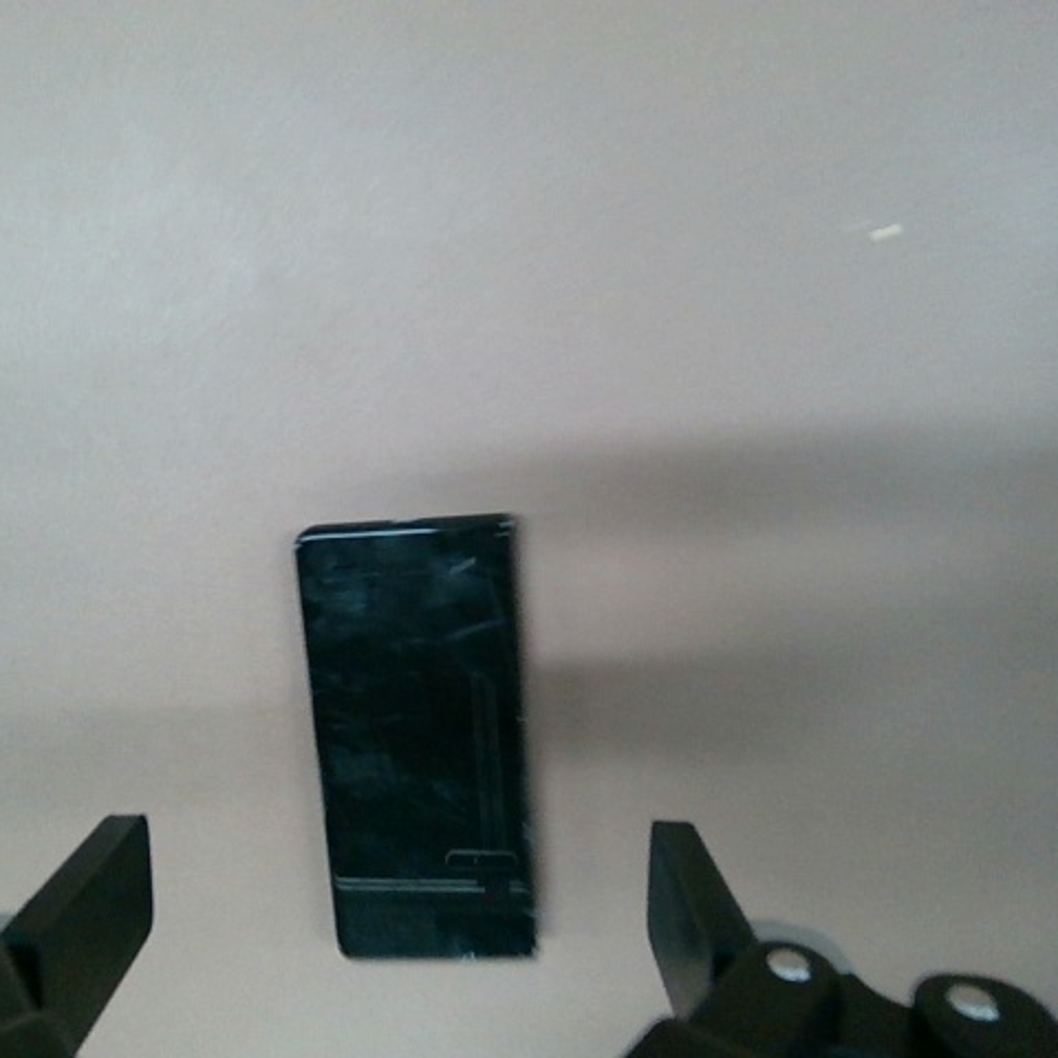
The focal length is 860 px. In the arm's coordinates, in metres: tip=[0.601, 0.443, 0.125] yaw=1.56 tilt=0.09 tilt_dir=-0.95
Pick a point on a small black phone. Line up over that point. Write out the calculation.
Small black phone: pixel (406, 600)
Spot straight below the gripper: (452, 655)
Error right in the image ≈ -0.015 m
Error up in the image ≈ 0.019 m
Image right, in the arm's axes = (cos(yaw), sin(yaw)) = (cos(1.56), sin(1.56)) = (0.011, 1.000)
Image up, in the arm's axes = (-sin(yaw), cos(yaw)) = (-1.000, 0.011)
Move = error right * image right + error up * image up = -0.015 * (0.011, 1.000) + 0.019 * (-1.000, 0.011) = (-0.019, -0.015) m
New position = tip + move = (0.601, 0.443) + (-0.019, -0.015) = (0.582, 0.428) m
Distance to move = sqrt((-0.019)^2 + (-0.015)^2) = 0.024 m
Already lined up (within 0.02 m)? 0.024 >= 0.02, so no
